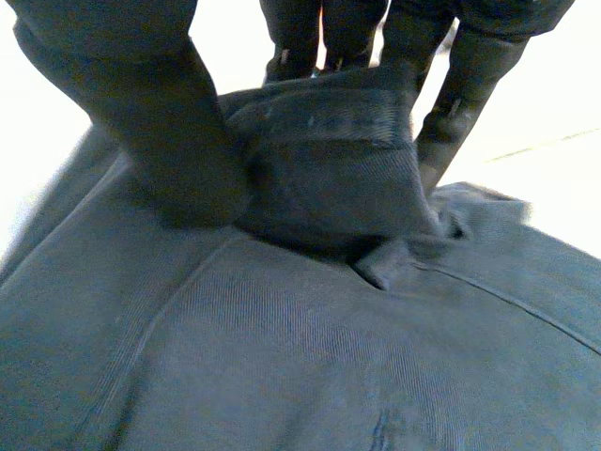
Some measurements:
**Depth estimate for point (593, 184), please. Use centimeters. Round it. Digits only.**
67

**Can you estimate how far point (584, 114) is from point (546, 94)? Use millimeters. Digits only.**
99

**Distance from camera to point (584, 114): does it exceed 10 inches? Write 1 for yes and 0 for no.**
1

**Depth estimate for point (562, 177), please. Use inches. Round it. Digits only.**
28

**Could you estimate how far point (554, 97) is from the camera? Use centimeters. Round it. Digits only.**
69

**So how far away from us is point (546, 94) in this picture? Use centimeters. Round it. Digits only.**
69

